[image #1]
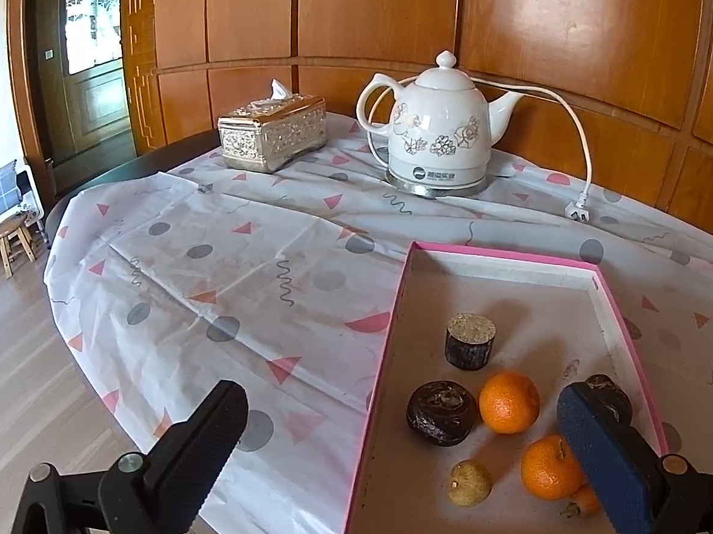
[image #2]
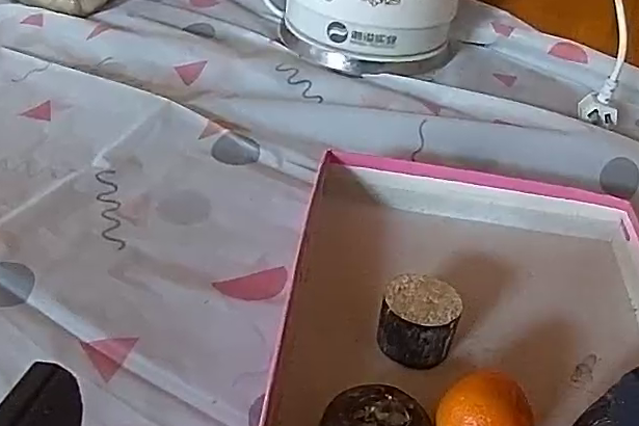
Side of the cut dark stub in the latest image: right.
